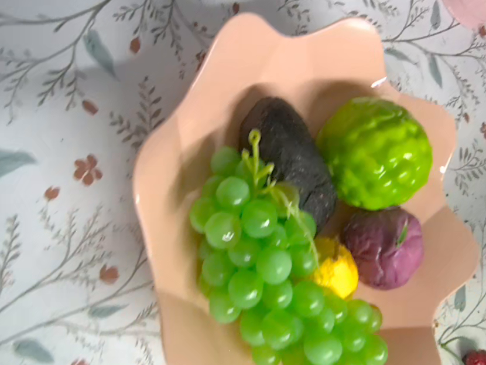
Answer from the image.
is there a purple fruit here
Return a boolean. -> True
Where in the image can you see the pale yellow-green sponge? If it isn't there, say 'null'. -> null
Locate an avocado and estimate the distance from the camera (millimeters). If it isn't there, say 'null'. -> column 294, row 148, 238 mm
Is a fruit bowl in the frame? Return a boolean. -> True
